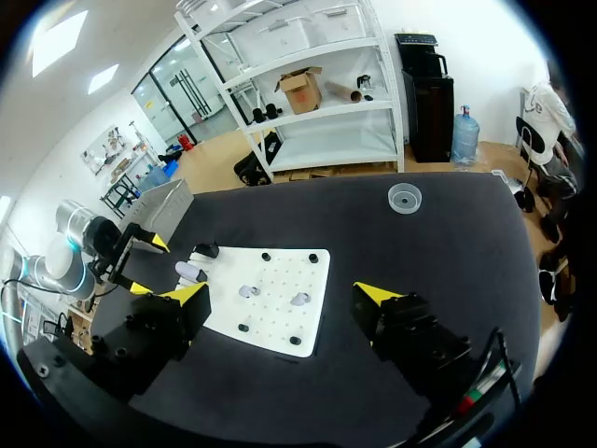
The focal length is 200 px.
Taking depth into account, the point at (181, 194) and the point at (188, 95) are 3.79 meters apart.
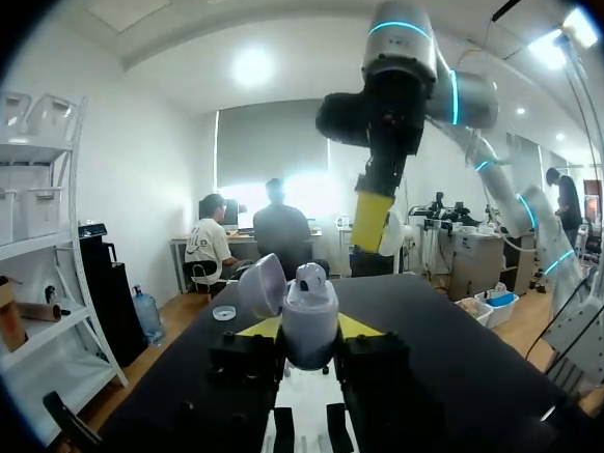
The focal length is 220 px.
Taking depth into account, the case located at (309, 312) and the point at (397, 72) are 0.24 meters apart.
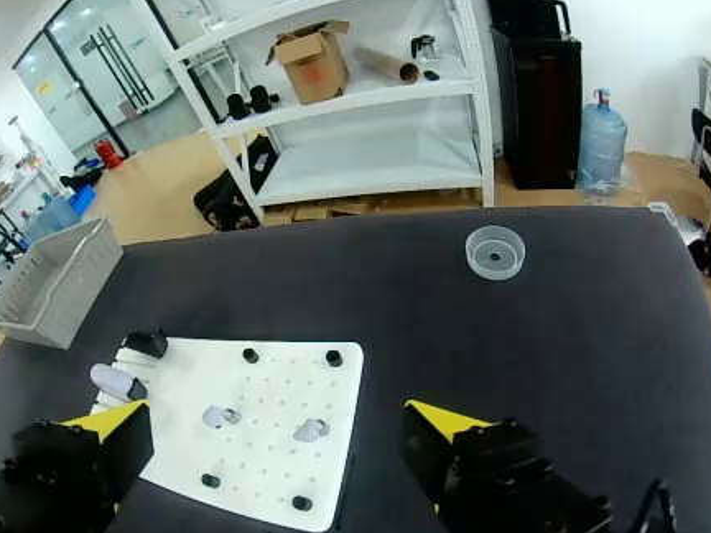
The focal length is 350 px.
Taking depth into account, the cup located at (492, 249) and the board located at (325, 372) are 0.20 meters apart.
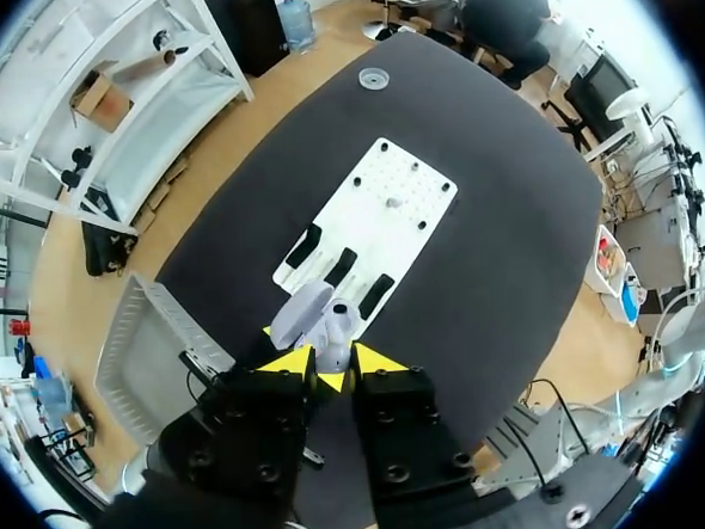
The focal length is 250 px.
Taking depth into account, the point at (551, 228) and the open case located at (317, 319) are 0.48 meters apart.
